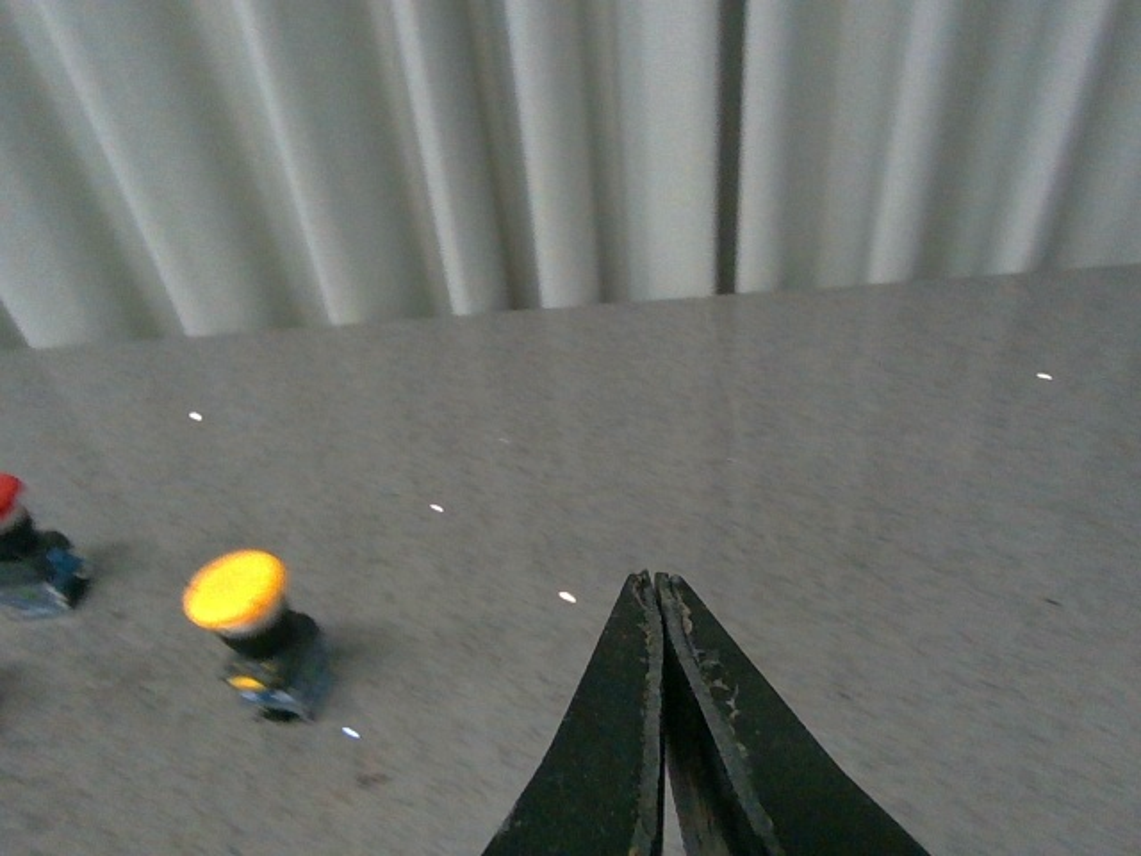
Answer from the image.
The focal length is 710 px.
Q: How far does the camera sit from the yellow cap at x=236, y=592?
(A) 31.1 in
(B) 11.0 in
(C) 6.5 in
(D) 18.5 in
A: (B) 11.0 in
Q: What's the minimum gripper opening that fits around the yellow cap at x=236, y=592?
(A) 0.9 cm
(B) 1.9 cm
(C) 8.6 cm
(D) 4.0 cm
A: (D) 4.0 cm
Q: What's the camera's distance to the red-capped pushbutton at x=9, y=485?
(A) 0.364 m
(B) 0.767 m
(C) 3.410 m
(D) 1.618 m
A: (A) 0.364 m
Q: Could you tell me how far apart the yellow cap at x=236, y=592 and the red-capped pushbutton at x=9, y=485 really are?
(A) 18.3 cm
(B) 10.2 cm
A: (A) 18.3 cm
